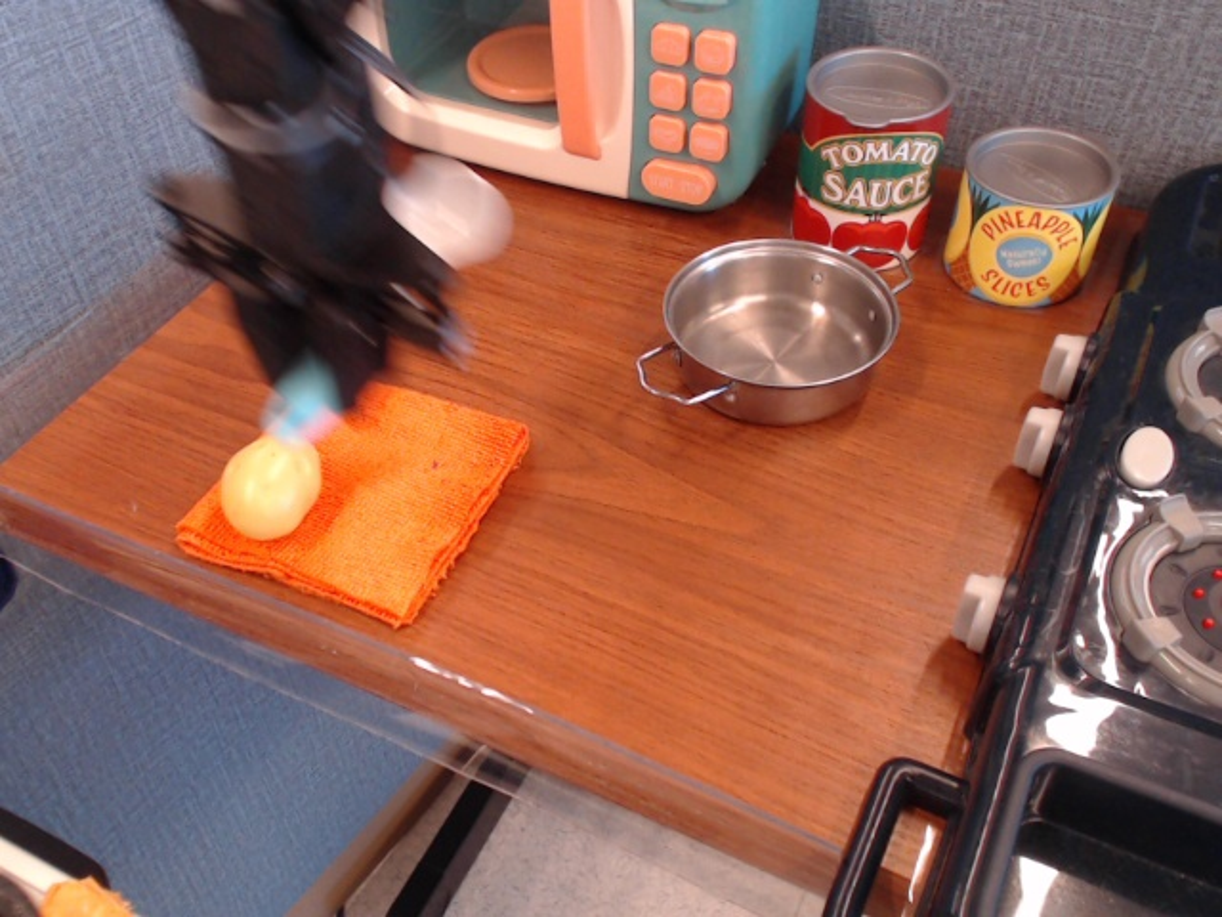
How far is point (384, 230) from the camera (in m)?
0.349
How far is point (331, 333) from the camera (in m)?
0.356
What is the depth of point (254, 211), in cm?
33.3
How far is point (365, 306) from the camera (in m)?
0.349
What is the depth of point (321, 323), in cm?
35.4
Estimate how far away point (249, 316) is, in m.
0.367
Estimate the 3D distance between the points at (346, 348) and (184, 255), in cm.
6.6
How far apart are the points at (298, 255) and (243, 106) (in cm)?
4.9
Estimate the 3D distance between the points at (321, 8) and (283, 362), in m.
0.139
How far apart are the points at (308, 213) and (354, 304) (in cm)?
3.4
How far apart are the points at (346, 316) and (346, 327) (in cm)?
0.4
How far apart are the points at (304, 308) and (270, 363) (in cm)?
2.2
